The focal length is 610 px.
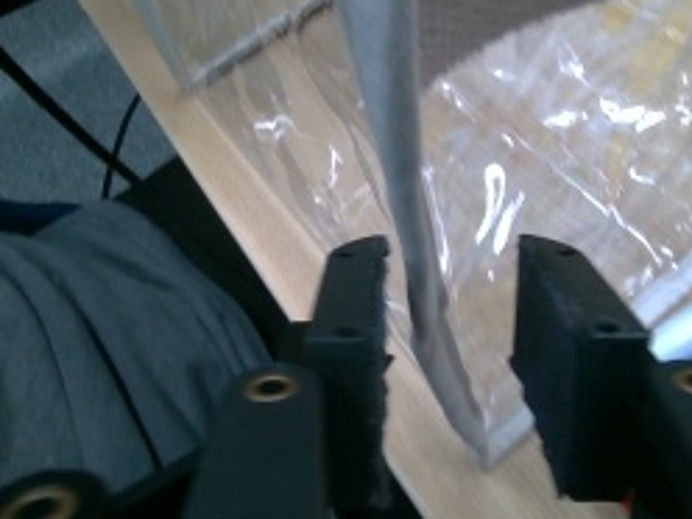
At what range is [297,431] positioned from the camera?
65mm

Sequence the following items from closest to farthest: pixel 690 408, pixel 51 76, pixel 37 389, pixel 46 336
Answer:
pixel 690 408
pixel 37 389
pixel 46 336
pixel 51 76

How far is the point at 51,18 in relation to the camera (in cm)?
161.6

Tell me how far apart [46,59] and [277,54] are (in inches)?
56.79

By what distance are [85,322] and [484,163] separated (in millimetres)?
182

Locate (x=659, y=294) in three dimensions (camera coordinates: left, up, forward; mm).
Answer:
(-110, -12, 204)

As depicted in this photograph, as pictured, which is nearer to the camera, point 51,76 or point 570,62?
point 570,62

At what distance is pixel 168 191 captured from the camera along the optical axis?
0.383 metres

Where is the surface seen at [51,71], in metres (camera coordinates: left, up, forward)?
(0.700, 0.453, 1.503)

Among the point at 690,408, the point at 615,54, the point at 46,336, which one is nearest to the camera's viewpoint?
the point at 690,408

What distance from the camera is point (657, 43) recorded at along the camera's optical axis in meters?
0.270

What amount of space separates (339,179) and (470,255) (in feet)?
0.230

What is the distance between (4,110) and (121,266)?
133.6 centimetres

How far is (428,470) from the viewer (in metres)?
0.200

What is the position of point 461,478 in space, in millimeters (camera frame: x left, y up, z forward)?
(-38, -71, 196)

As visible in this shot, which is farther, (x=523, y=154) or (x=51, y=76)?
(x=51, y=76)

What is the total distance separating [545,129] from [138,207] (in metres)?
0.251

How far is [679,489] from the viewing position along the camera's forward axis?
61 millimetres

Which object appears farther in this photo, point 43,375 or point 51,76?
point 51,76

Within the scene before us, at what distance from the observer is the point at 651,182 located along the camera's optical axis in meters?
0.234

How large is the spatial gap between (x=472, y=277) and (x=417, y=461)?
0.233 ft

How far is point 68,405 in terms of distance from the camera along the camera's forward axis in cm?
22.8

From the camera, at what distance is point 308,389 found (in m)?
0.072
